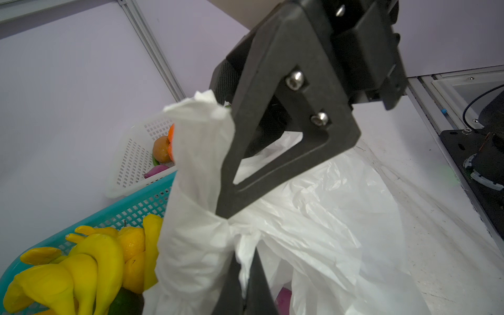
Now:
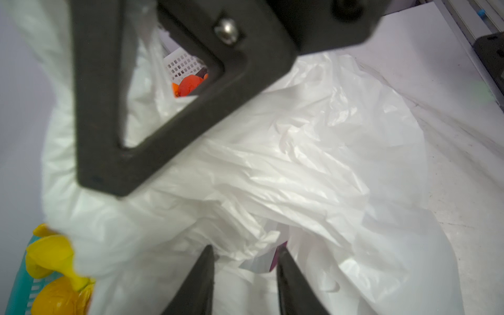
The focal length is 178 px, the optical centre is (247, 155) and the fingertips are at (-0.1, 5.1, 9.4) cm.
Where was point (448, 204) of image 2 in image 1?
[429, 275]
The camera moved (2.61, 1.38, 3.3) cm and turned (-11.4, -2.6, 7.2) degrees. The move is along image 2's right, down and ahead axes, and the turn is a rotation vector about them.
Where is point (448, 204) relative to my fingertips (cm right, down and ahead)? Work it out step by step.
Match in image 1: (429, 275)
Lens distortion: small
With the camera's turn undone = (429, 275) rotated by (11.4, 2.6, -7.2) degrees = (439, 211)
Shift in x = 439 - 448 = -9 px, too small to triangulate
Depth by eye: about 21.1 cm
Right of the camera: about 24.0 cm
Down from the camera: about 5.5 cm
From the fingertips = (right, down, depth) - fingertips = (24.0, 5.5, 21.1) - (-0.1, 5.1, 9.4) = (24.1, 0.4, 11.7) cm
If I closed now, would that point be between the fingertips? no
